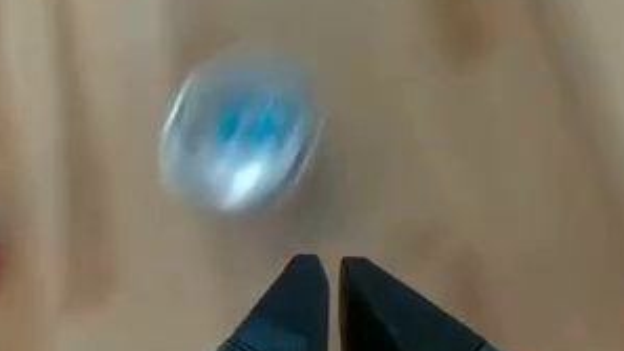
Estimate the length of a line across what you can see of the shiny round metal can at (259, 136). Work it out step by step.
True size ≈ 4.9 cm
Edge pixels: (170, 107), (312, 154)
Size in pixels = √((312 - 170)² + (154 - 107)²) = 150 px
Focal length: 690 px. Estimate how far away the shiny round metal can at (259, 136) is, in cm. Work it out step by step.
Distance from the camera = focal length · true size / size in pixels = 690 · 4.9 / 150 = 22.5 cm
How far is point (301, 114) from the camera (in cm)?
22.1
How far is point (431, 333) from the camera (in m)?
0.078
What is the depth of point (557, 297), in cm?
32.3
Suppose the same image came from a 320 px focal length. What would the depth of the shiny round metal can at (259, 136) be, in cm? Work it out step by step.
Distance from the camera = focal length · true size / size in pixels = 320 · 4.9 / 150 = 10.5 cm
